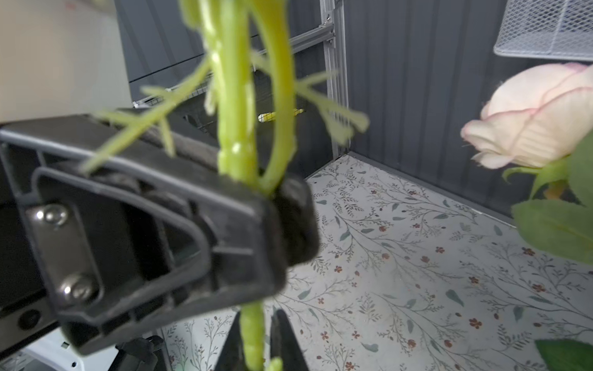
Tell which is farther away: the point at (233, 354) or the point at (543, 294).
point at (543, 294)

Tell which is farther away: the point at (311, 287) or the point at (400, 359).
point at (311, 287)

Tell which is farther away: the point at (562, 125) or the point at (425, 341).
point at (425, 341)

